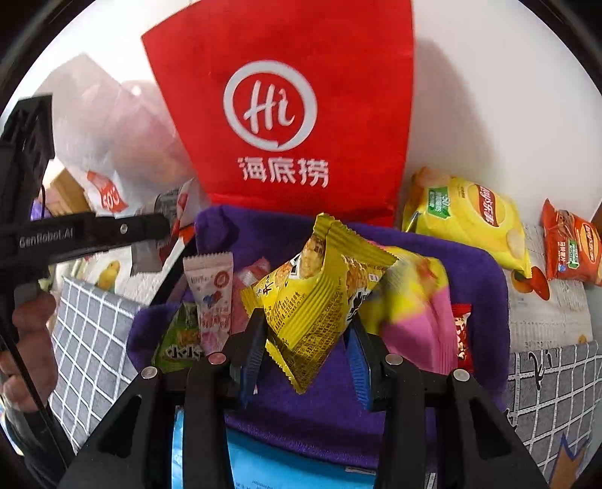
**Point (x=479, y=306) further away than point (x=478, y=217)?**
nope

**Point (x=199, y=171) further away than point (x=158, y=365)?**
yep

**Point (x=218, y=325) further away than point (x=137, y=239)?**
yep

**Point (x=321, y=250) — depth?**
The depth is 0.087 m.

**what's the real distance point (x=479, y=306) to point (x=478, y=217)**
0.102 m or so.

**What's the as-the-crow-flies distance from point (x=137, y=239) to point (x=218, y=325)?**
0.082 m

